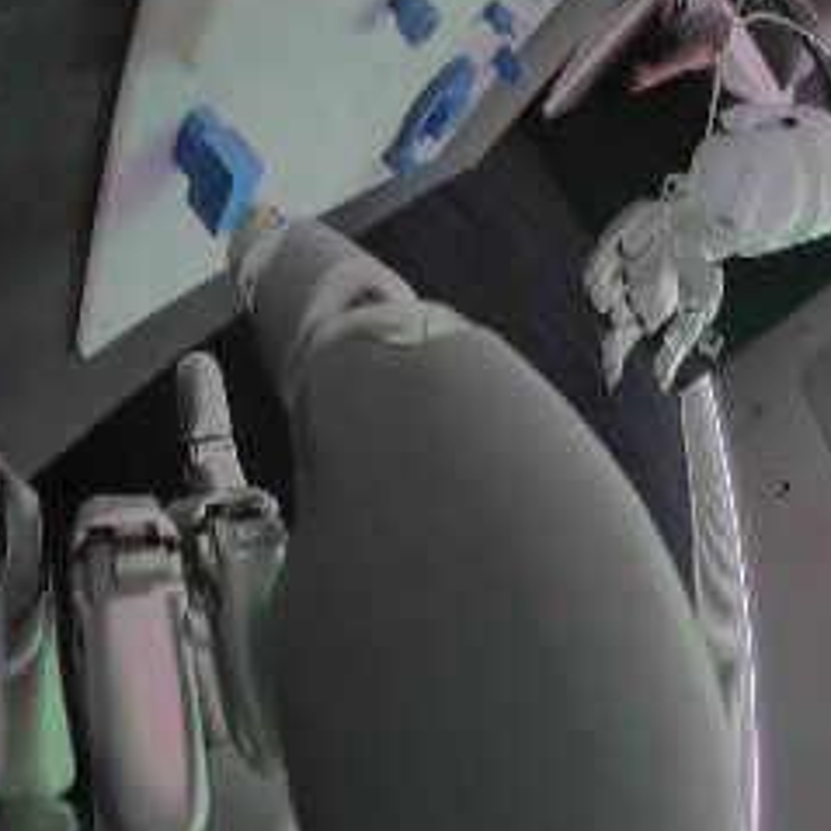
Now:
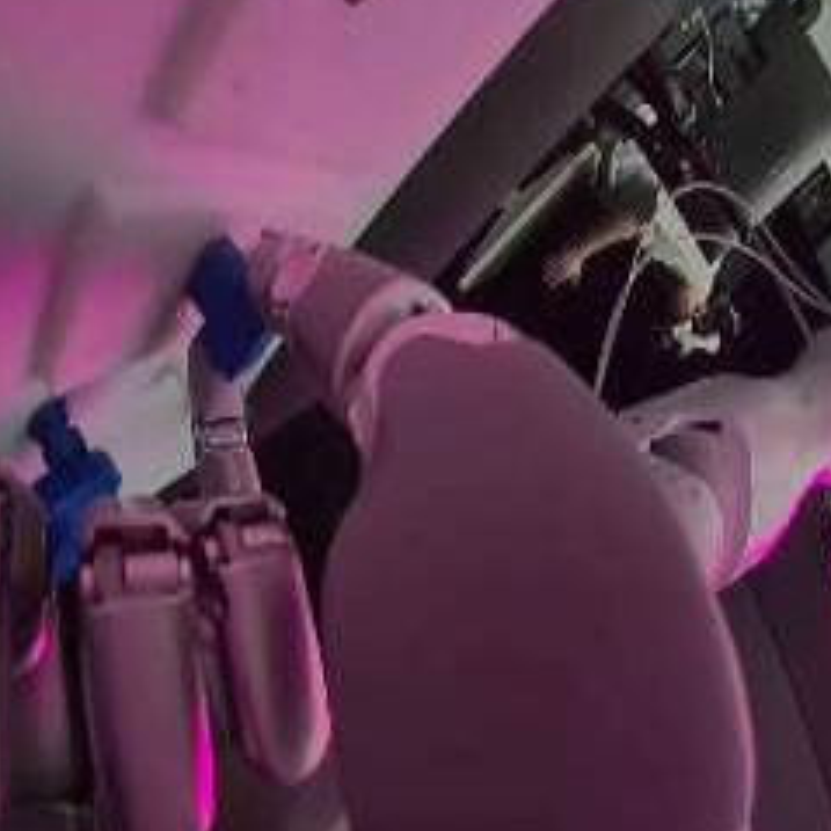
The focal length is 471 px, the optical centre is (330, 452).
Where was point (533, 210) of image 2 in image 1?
[614, 36]
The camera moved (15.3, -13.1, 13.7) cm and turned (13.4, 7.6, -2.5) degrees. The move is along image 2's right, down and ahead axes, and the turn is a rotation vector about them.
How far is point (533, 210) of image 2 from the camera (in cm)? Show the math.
Same point in image 1: (614, 36)
Lens distortion: too large to triangulate
Depth ~ 131.9 cm
